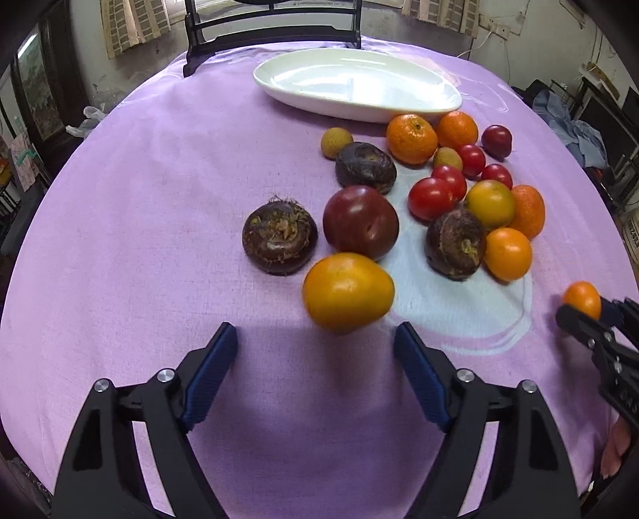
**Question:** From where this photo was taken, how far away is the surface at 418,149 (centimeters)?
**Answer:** 16.4 centimeters

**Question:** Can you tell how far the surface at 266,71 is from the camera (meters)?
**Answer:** 0.239 meters

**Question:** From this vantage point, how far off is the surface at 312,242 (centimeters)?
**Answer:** 13.1 centimeters

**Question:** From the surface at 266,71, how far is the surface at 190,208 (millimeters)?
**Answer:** 222 millimeters

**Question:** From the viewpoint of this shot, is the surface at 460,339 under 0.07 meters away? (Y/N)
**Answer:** N

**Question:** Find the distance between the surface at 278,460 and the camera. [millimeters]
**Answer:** 89 millimeters

